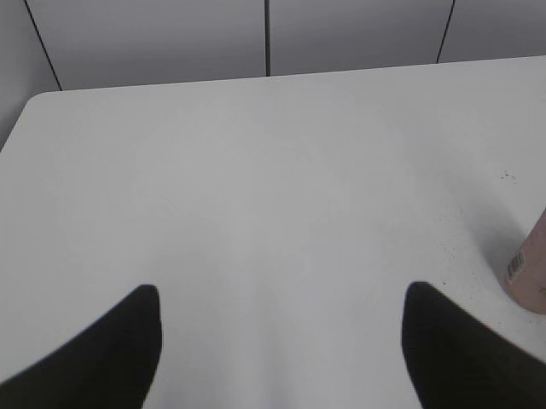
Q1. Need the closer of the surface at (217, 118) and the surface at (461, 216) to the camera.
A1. the surface at (461, 216)

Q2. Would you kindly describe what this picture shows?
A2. A mostly empty white tabletop in front of grey panels, with two dark gripper fingers at the bottom and a brownish, rounded object partly in view at the right edge.

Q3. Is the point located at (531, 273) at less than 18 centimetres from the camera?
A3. no

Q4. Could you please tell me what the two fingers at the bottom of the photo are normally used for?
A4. Gripping and holding objects

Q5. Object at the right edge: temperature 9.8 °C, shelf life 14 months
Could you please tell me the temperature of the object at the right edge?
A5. 9.8 °C

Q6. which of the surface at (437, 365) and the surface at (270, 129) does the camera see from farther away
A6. the surface at (270, 129)

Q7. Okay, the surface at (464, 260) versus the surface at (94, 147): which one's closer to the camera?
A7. the surface at (464, 260)

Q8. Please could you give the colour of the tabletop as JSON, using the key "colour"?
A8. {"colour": "white"}

